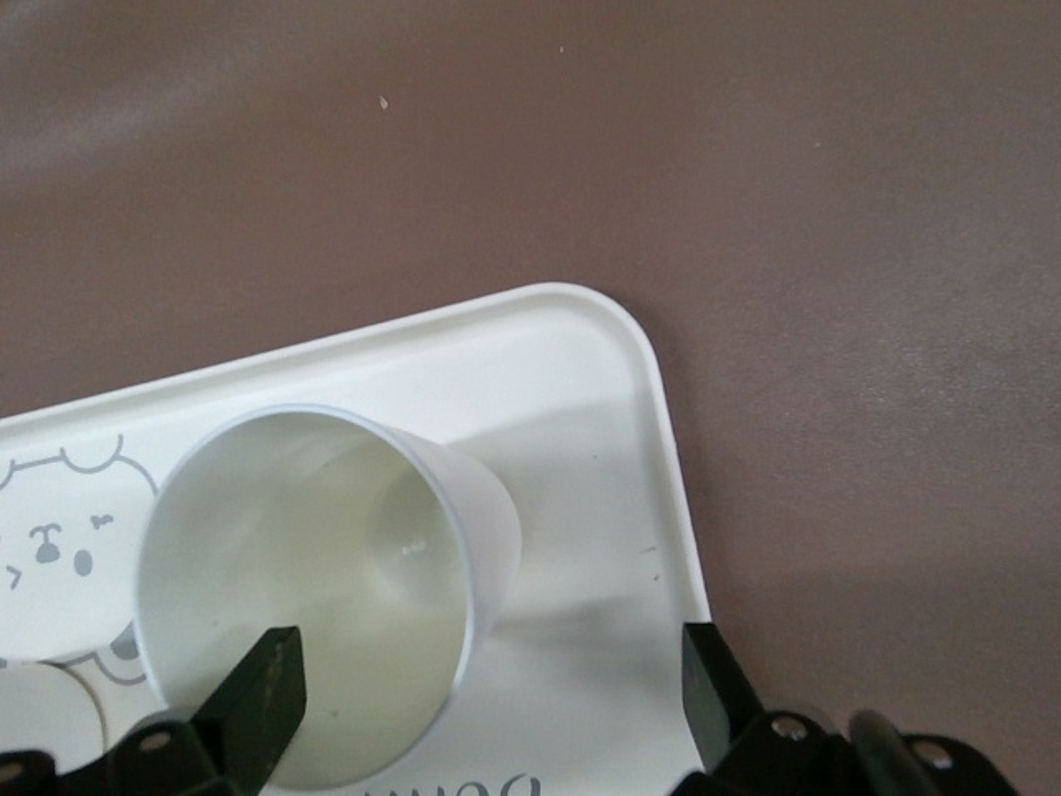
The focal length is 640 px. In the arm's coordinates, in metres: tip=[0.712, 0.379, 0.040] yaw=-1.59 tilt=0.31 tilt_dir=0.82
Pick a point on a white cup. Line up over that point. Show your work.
White cup: at (325, 521)
Going straight down, the gripper lands at: (492, 634)
Error right in the image ≈ -0.057 m
Error up in the image ≈ 0.026 m
Image right, in the arm's axes = (cos(yaw), sin(yaw)) = (cos(-1.59), sin(-1.59)) = (-0.019, -1.000)
Image up, in the arm's axes = (-sin(yaw), cos(yaw)) = (1.000, -0.019)
Move = error right × image right + error up × image up = -0.057 × (-0.019, -1.000) + 0.026 × (1.000, -0.019) = (0.027, 0.057) m
Target = tip + move = (0.712, 0.379) + (0.027, 0.057) = (0.739, 0.436) m
Length of the move = √(0.027² + 0.057²) = 0.063 m
Lined up to begin with (within 0.02 m)? 0.063 ≥ 0.02, so no
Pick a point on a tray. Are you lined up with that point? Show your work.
Tray: at (536, 380)
Going straight down, the gripper lands at: (492, 634)
Error right in the image ≈ 0.004 m
Error up in the image ≈ 0.069 m
Image right, in the arm's axes = (cos(yaw), sin(yaw)) = (cos(-1.59), sin(-1.59)) = (-0.019, -1.000)
Image up, in the arm's axes = (-sin(yaw), cos(yaw)) = (1.000, -0.019)
Move = error right × image right + error up × image up = 0.004 × (-0.019, -1.000) + 0.069 × (1.000, -0.019) = (0.069, -0.005) m
Target = tip + move = (0.712, 0.379) + (0.069, -0.005) = (0.781, 0.374) m
Length of the move = √(0.069² + (-0.005)²) = 0.069 m
Lined up (within 0.02 m)? 0.069 ≥ 0.02, so no
